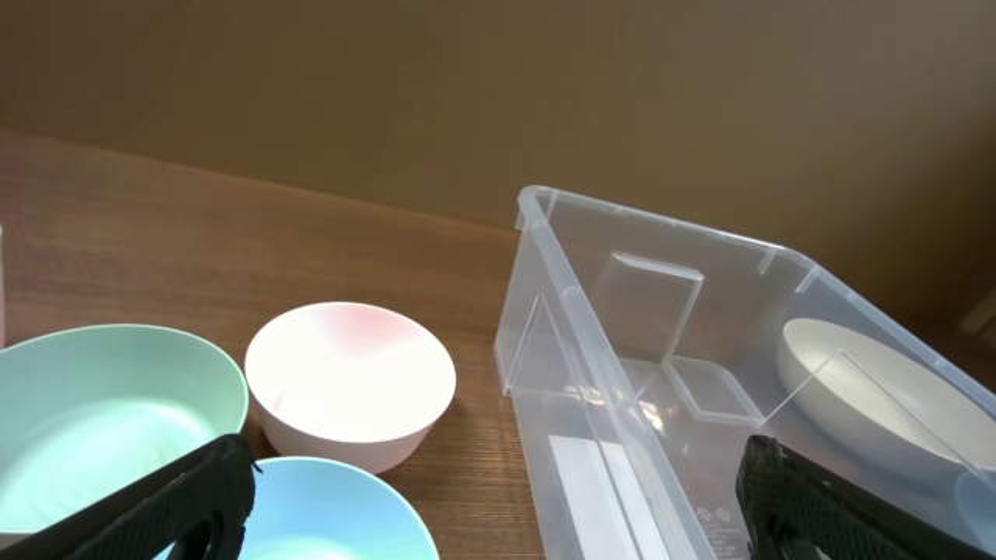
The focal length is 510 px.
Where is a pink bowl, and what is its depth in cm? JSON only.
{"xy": [350, 374], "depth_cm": 34.3}
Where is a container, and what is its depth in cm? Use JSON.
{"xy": [687, 341], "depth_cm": 48.2}
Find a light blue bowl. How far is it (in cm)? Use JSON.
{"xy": [330, 514], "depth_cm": 23.9}
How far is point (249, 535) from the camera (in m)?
0.232
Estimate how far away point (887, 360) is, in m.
0.364
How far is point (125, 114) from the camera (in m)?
0.513
